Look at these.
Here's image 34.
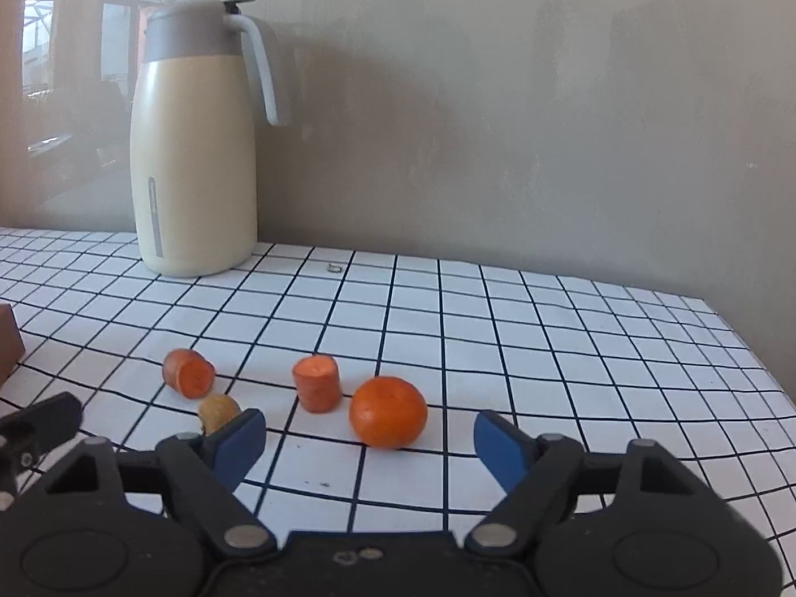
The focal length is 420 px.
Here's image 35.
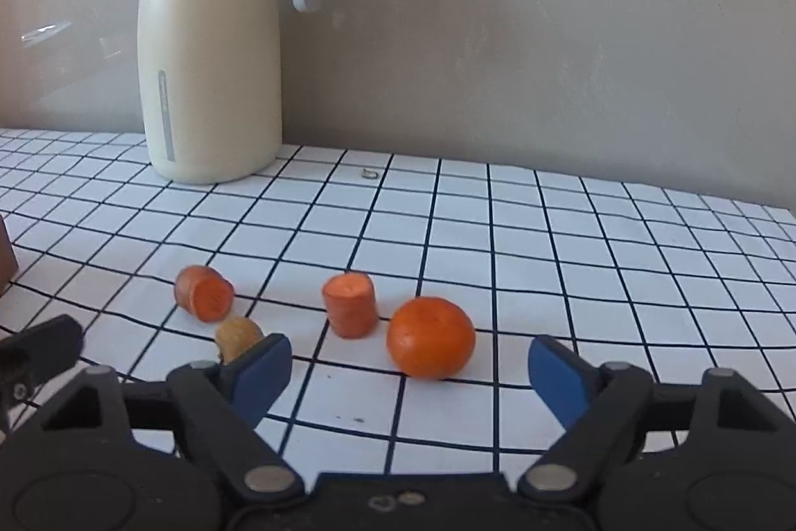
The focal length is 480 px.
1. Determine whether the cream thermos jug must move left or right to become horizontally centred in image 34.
right
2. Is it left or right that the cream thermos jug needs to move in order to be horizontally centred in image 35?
right
